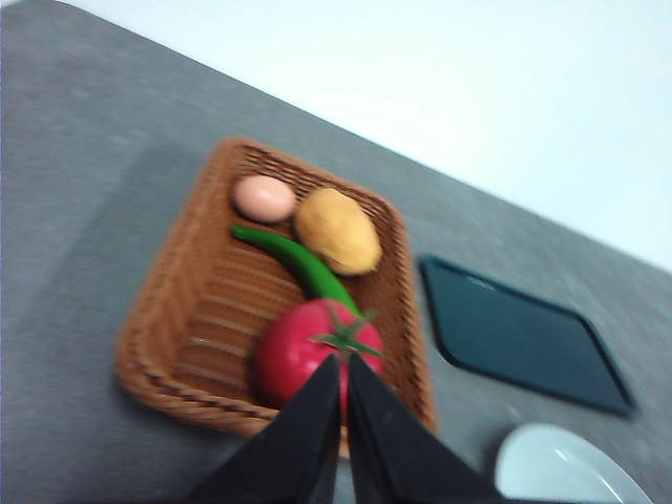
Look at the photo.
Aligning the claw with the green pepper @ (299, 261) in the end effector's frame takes 4cm left and 8cm down.
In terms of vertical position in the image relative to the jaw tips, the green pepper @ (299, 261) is further up.
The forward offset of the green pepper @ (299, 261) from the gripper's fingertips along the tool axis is 27cm.
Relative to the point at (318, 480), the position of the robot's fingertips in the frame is higher.
